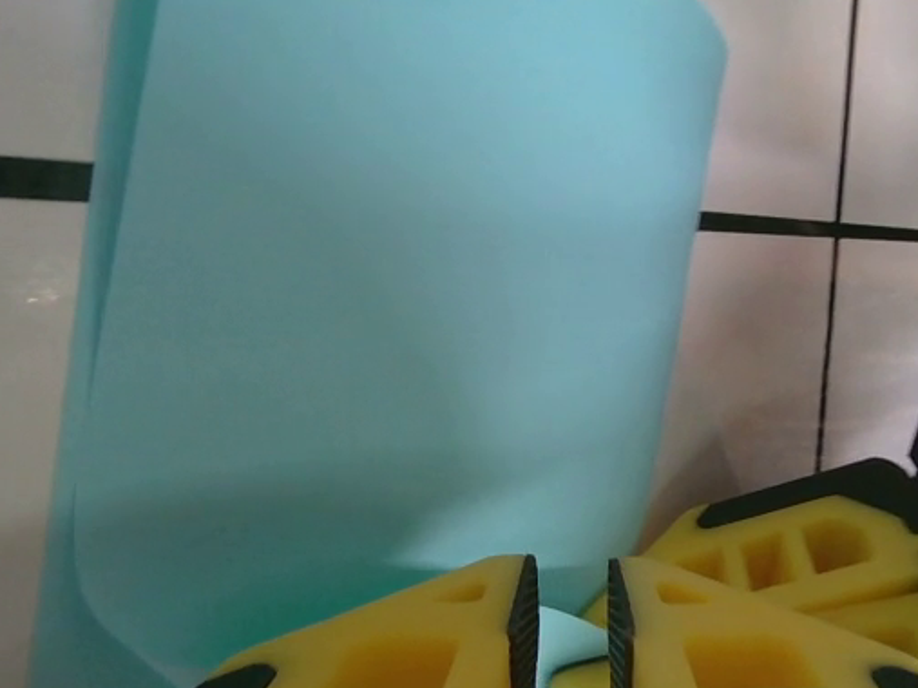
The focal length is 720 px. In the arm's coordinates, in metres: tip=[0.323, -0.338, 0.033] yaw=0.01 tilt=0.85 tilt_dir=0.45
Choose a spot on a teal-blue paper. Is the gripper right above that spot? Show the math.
Teal-blue paper: pixel (392, 234)
Spot straight below the gripper: (465, 537)
Gap right in the picture: about -0.012 m
Gap up in the picture: about 0.046 m
Picture right, in the arm's axes = (cos(yaw), sin(yaw)) = (cos(0.01), sin(0.01)) = (1.000, 0.010)
Picture up, in the arm's axes = (-sin(yaw), cos(yaw)) = (-0.010, 1.000)
Move = gap right * picture right + gap up * picture up = -0.012 * (1.000, 0.010) + 0.046 * (-0.010, 1.000) = (-0.012, 0.046) m
Target = tip + move = (0.323, -0.338) + (-0.012, 0.046) = (0.311, -0.292) m
Distance to move = sqrt((-0.012)^2 + 0.046^2) = 0.048 m
Lined up (within 0.02 m)? 0.048 >= 0.02, so no
